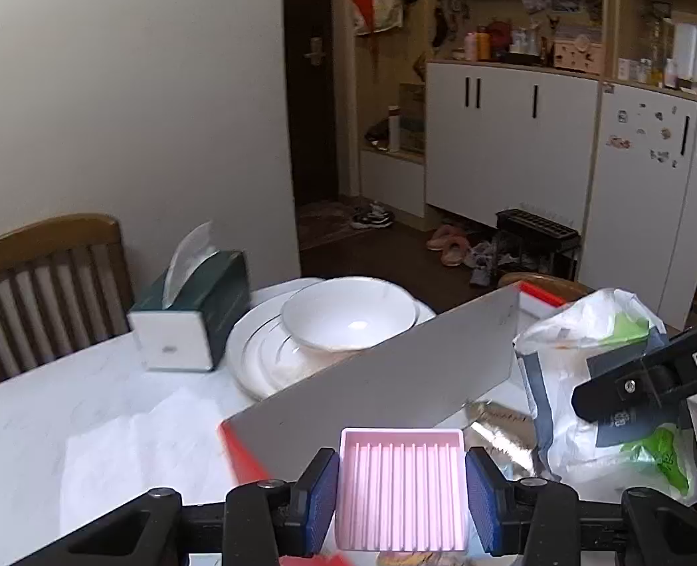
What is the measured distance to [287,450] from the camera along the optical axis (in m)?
0.310

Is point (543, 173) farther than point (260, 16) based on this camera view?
Yes

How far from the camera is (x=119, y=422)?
421 mm

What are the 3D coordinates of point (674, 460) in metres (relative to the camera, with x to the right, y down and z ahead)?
(0.133, 0.071, 0.162)

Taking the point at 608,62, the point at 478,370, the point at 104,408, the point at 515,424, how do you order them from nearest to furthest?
the point at 515,424 → the point at 478,370 → the point at 104,408 → the point at 608,62

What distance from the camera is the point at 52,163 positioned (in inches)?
38.03

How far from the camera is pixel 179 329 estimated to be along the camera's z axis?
47.4 centimetres

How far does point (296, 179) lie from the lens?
313.4 centimetres

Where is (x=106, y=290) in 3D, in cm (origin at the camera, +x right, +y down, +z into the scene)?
(-57.3, 0.5, 108.0)

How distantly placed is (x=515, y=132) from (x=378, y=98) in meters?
1.164

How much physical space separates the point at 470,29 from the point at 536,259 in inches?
51.55

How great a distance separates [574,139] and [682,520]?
2034 millimetres

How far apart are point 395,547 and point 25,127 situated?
1148mm

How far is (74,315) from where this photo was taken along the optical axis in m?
1.081

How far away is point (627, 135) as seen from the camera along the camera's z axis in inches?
63.06

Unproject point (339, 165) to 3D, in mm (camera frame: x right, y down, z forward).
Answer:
(-66, -784, 3248)

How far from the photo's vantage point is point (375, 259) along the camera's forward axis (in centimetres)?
255.8

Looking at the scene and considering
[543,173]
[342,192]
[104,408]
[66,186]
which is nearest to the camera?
[104,408]

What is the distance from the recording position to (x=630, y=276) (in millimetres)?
1756

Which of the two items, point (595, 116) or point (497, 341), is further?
point (595, 116)

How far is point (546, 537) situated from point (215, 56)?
49.09 inches

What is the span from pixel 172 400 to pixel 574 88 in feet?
6.208

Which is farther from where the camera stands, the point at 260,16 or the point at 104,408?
the point at 260,16
